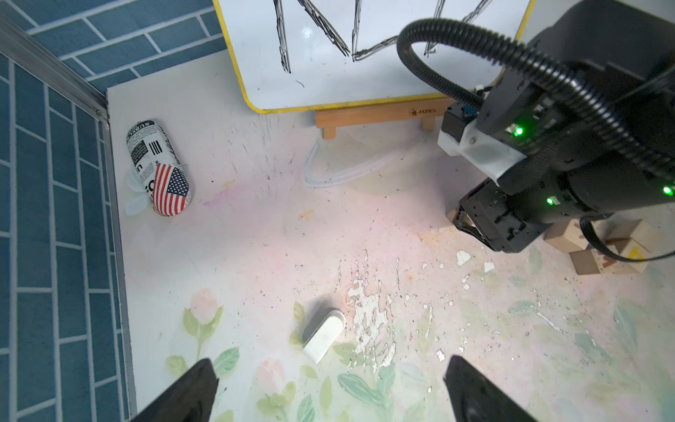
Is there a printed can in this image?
yes
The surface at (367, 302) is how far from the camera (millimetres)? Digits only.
324
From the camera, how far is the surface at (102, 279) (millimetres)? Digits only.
377
